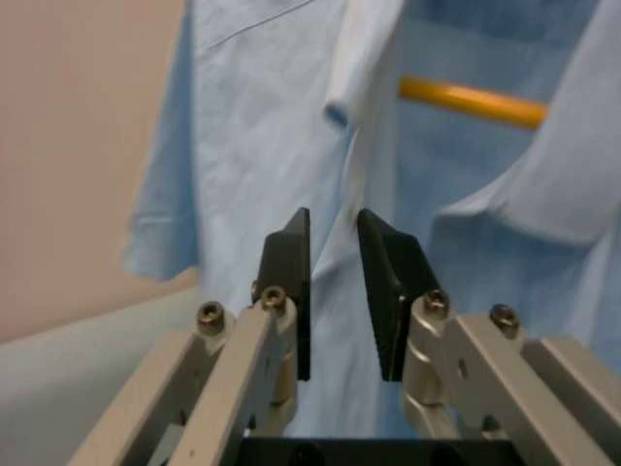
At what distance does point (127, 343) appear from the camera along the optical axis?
0.559m

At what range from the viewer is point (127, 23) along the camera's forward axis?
1.583 ft

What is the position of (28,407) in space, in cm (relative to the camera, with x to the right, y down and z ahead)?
(-42.2, 19.4, 47.3)

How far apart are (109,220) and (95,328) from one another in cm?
15.3

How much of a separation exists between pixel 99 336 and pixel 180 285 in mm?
159

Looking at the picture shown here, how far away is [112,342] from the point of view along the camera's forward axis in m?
0.553

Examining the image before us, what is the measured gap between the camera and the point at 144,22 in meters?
0.494

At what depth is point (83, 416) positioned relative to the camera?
1.668ft

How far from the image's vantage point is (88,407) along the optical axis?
0.510m

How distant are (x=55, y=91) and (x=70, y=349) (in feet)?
1.034

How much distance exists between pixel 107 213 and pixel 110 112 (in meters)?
0.129

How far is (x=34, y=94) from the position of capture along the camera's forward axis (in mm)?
450

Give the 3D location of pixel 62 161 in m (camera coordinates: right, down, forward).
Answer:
(-0.384, -0.087, 0.488)

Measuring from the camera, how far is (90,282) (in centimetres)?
55.5

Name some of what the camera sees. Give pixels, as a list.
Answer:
- yellow plastic hanger (475, 102)
